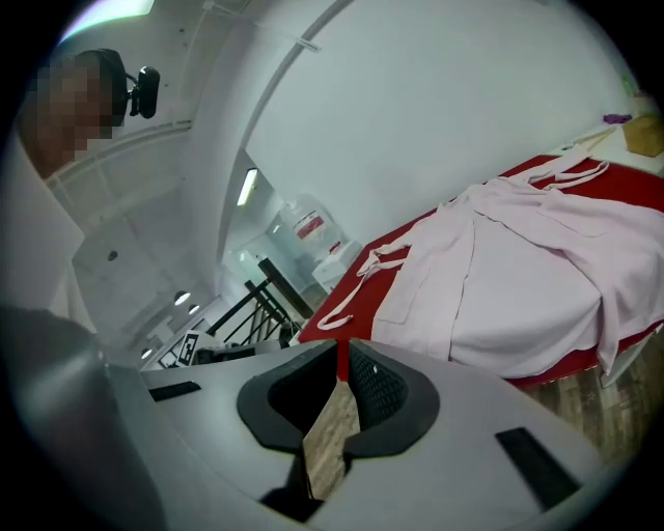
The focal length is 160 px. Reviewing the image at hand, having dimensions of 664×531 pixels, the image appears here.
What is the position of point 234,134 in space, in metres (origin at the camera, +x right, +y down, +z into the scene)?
(-0.944, -1.178, 1.024)

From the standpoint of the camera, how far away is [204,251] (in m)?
3.060

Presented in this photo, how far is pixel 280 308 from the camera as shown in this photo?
2125mm

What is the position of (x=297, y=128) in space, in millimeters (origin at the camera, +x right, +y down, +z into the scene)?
(-284, -924, 851)

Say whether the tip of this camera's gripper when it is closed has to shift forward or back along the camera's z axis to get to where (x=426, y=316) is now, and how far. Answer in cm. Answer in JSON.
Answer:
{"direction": "forward", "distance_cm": 15.5}

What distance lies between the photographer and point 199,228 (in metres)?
2.544

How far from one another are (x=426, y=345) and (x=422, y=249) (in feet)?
1.031

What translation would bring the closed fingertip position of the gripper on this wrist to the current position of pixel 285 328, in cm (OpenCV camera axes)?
(-93.2, 109.3, 247.5)

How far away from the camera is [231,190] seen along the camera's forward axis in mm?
1591

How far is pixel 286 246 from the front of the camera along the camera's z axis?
4160mm

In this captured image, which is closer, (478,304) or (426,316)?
(478,304)

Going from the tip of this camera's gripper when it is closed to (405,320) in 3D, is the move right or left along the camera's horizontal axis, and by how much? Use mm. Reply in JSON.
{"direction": "right", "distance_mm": 139}

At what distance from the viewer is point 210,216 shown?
2.052 m

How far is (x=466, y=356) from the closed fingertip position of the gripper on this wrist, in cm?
22.0

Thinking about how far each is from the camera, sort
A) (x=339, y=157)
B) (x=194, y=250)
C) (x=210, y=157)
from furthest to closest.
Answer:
1. (x=194, y=250)
2. (x=210, y=157)
3. (x=339, y=157)

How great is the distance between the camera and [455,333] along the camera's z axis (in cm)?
19.7

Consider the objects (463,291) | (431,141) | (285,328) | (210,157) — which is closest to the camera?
(463,291)

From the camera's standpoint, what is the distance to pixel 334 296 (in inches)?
26.56

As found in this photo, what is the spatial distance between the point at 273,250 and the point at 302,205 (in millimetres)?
3836

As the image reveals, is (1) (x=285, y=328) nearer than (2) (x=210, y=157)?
No

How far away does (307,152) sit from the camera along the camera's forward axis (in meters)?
0.929

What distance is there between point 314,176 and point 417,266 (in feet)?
3.098

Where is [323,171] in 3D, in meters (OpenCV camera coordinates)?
(-0.105, -0.619, 0.961)

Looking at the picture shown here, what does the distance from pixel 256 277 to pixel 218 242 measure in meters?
1.427

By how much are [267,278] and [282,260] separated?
2.375 m

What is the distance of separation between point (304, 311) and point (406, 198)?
6.834 ft

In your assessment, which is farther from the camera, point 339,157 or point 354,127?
point 339,157
